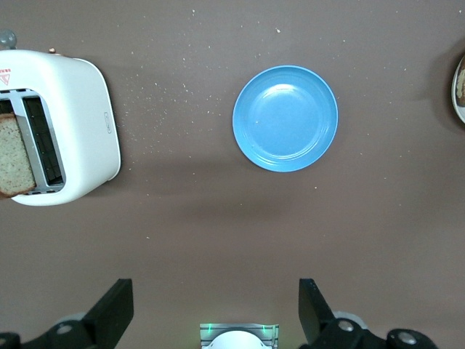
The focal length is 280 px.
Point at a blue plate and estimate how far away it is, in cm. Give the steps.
Location: (284, 118)
Endpoints: (232, 118), (338, 118)
Span in the image = 338 - 232 = 106 px
True span: about 19.8 cm
Distance = focal length * true span / span in the image = 280 * 19.8 / 106 = 52.3 cm
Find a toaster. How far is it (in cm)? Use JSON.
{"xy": [70, 124], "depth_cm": 39.8}
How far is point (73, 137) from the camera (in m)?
0.402
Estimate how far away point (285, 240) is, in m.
0.628
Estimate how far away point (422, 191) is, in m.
0.596
